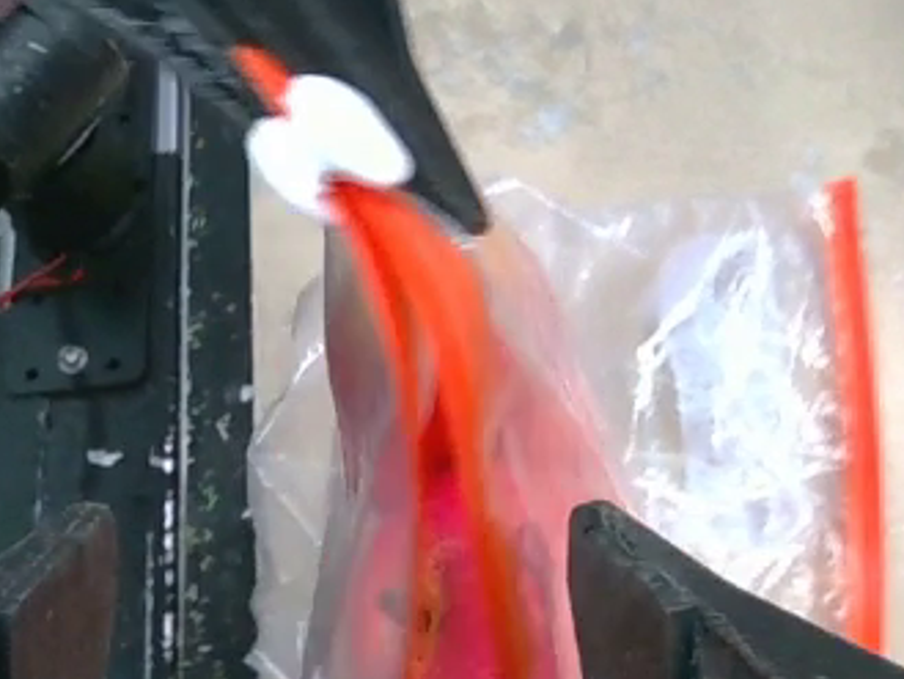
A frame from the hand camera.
> how far to the orange zipper at x=416, y=342 from the fingertips
(Unit: metres) No need to be exact.
0.04 m
